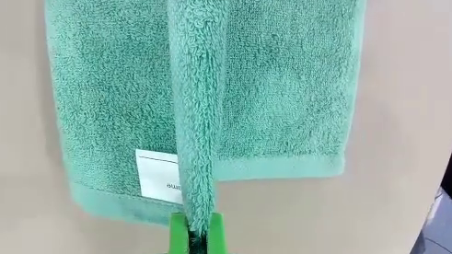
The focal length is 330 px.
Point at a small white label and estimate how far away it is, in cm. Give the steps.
Pixel: (158, 175)
Edge pixels: (155, 152), (162, 201)
Apparent size = √((162 - 155)² + (201 - 152)²) = 49 px
True size ≈ 3.5 cm
Distance = focal length × true size / apparent size = 330 × 3.5 / 49 = 23.6 cm
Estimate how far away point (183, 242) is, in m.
0.126
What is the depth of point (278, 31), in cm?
19.4
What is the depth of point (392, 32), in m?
0.202
